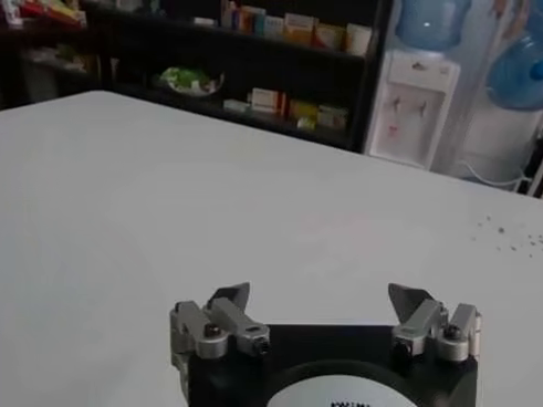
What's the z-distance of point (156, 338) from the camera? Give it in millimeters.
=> 307 millimeters
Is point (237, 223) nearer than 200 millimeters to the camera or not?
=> no
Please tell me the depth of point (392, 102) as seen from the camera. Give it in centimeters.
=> 147.9 centimeters
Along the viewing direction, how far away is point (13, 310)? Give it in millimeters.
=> 323 millimeters
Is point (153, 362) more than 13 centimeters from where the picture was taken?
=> yes
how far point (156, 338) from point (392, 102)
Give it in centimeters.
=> 141.6 centimeters
